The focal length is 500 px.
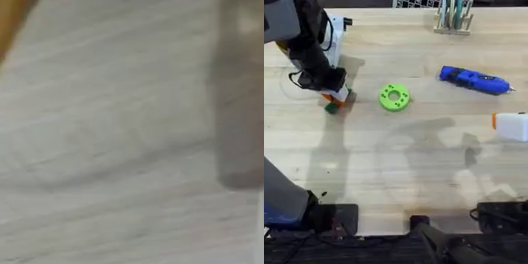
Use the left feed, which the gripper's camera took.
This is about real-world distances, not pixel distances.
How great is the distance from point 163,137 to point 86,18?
5.2cm

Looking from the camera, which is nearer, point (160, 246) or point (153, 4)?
point (153, 4)

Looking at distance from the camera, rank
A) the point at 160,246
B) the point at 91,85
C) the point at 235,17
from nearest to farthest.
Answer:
the point at 235,17 → the point at 91,85 → the point at 160,246

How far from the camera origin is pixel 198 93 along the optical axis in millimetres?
183

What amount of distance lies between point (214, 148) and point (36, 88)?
69 mm

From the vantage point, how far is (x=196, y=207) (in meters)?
0.211

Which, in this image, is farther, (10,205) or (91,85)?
(10,205)

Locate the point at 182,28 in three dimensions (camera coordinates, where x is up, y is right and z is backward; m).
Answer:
(0.035, 0.017, -0.171)

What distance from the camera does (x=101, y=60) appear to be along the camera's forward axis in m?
0.183

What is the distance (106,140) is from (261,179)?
6.4 centimetres

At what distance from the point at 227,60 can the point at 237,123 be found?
0.026 metres

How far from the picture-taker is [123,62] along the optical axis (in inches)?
7.15

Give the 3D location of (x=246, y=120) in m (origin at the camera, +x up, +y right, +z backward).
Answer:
(0.004, 0.043, -0.185)

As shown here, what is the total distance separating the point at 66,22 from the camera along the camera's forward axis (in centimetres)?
17.8

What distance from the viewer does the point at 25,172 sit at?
215 mm

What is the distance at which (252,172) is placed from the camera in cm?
19.7

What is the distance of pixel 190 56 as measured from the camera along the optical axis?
17.6 centimetres

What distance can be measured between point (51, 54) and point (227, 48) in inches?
2.42

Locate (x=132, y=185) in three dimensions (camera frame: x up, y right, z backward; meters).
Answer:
(-0.022, 0.000, -0.210)

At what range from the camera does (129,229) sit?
0.730 feet

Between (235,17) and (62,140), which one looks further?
(62,140)

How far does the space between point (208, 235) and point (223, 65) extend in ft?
0.270

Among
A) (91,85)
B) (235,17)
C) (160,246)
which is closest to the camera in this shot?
(235,17)
